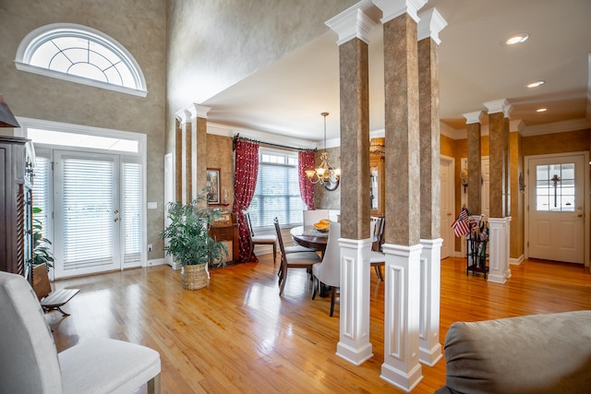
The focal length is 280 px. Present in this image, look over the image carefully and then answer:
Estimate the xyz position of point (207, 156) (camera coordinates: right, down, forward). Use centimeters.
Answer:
(-172, -79, 538)

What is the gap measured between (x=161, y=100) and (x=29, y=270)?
3826 mm

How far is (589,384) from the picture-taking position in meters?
0.86

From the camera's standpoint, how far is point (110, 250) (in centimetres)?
482

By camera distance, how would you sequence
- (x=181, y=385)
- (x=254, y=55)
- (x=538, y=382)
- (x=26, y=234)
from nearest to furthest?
(x=538, y=382) < (x=181, y=385) < (x=26, y=234) < (x=254, y=55)

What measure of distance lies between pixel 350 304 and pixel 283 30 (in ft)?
9.02

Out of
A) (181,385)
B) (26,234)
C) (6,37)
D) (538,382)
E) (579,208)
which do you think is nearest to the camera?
(538,382)

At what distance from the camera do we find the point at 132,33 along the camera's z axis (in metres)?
5.10

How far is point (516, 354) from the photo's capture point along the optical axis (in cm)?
91

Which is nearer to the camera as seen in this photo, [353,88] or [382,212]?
[353,88]

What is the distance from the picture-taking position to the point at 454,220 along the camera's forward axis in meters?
5.79

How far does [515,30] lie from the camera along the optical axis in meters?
2.41

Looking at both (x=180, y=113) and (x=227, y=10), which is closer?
(x=227, y=10)

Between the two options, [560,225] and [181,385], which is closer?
[181,385]

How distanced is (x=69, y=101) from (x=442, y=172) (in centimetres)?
680

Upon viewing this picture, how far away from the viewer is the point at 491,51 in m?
2.75

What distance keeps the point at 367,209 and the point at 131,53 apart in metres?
5.37

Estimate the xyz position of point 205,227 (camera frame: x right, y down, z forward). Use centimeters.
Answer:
(-132, 45, 404)

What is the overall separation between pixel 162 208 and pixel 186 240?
191 centimetres

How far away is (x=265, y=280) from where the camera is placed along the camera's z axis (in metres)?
4.22

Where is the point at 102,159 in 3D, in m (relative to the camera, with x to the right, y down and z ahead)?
(-3.29, -0.65, 4.71)

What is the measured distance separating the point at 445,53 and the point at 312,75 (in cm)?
141

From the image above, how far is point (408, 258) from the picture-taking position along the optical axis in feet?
5.97
